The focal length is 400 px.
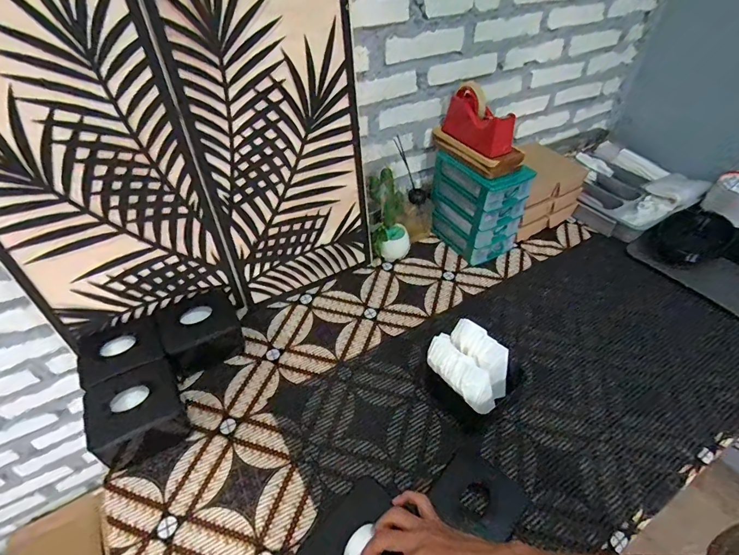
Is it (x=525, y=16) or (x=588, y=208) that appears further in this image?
(x=588, y=208)

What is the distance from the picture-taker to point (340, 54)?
66.8 cm

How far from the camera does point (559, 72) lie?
100.8 centimetres

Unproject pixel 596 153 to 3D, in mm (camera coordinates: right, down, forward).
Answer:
(677, -370, 1180)

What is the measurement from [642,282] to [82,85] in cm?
107.3

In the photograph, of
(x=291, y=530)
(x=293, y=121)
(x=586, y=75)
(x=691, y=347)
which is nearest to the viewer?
(x=291, y=530)

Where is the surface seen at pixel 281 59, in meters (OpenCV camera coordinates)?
(-0.140, -0.346, 0.630)

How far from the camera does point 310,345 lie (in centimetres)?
77.6

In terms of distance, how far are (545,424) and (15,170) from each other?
2.814ft

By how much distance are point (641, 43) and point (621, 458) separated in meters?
1.032

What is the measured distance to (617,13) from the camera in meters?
0.960

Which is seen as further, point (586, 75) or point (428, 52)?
point (586, 75)

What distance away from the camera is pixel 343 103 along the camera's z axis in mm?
718

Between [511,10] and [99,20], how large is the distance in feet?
2.406

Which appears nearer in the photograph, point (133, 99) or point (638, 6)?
point (133, 99)

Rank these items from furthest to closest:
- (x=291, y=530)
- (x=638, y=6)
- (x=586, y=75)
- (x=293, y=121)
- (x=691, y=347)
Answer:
(x=586, y=75) > (x=638, y=6) > (x=691, y=347) > (x=293, y=121) > (x=291, y=530)

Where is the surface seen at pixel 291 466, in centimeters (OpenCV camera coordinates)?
(-12.0, 28.9, 60.7)

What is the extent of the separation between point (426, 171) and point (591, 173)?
1.693 ft

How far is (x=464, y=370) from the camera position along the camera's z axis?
1.966ft

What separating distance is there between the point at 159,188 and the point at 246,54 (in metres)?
0.249

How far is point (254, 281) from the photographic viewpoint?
81.4cm

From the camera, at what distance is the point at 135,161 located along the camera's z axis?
1.959 feet

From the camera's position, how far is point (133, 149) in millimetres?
588
